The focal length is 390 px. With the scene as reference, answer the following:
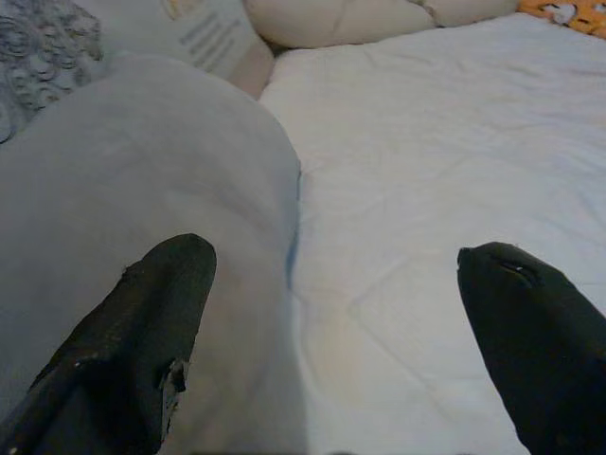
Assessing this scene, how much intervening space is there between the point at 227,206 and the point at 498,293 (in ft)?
0.707

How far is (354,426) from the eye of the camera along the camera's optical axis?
0.282 metres

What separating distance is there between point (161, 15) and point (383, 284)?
543mm

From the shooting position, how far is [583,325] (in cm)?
6.4

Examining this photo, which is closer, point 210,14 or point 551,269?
point 551,269

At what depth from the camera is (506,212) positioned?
42.4 centimetres

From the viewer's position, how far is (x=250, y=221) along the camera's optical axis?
292mm

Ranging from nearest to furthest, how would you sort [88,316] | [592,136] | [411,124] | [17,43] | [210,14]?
[88,316], [17,43], [592,136], [411,124], [210,14]

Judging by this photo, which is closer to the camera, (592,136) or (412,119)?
(592,136)

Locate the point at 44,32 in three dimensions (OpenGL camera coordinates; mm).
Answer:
(-264, 198, -385)

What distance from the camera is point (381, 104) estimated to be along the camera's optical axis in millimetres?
718

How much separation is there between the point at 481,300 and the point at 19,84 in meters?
0.418

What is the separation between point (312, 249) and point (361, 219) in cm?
7.3

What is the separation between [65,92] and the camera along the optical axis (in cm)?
39.2

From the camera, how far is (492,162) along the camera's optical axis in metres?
0.508

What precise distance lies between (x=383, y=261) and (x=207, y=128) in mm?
213

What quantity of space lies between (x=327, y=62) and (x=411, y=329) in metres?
0.835

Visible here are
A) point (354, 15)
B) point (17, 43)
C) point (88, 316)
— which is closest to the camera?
point (88, 316)

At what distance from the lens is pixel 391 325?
0.334m

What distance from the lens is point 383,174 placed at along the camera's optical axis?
52.3 cm

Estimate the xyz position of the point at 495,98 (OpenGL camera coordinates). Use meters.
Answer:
(0.333, 0.228, -0.665)

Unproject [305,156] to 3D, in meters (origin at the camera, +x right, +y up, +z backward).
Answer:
(0.000, 0.112, -0.598)

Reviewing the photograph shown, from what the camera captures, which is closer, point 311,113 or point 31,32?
point 31,32
